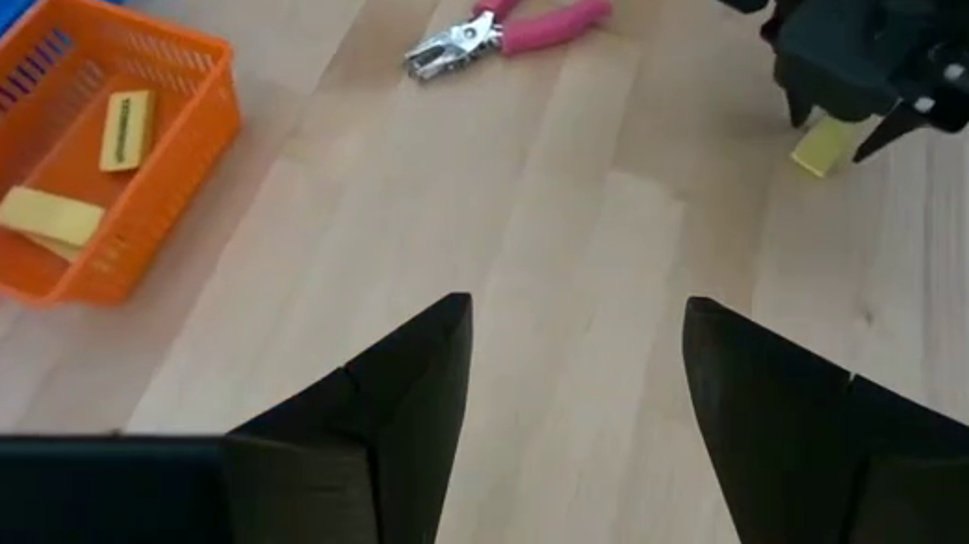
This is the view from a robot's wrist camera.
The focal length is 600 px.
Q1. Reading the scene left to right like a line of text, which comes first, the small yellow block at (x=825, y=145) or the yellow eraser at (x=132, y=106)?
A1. The yellow eraser

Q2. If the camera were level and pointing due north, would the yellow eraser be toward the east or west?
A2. West

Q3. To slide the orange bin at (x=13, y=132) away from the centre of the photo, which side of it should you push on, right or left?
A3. Right

